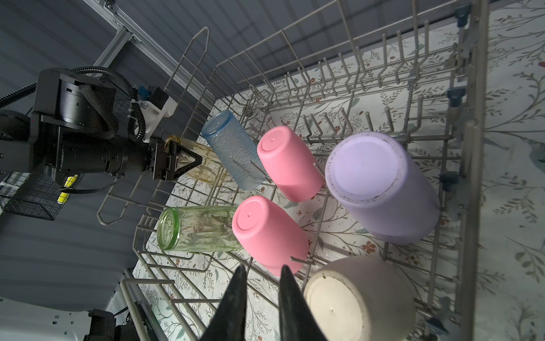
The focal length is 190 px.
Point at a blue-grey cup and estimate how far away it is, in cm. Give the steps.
Location: (233, 151)
Edges: (212, 117), (260, 183)
Size in pixels = √((260 - 212)² + (183 - 117)²) = 82 px
True size ≈ 15.2 cm
Distance from the camera = focal length × true size / size in pixels = 190 × 15.2 / 82 = 35.2 cm
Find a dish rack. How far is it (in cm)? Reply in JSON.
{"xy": [476, 176], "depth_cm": 11.7}
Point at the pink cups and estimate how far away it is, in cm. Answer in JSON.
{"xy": [268, 233], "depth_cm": 23.2}
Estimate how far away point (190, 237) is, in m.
0.296
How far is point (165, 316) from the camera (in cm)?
47.0
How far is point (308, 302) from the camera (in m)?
0.155
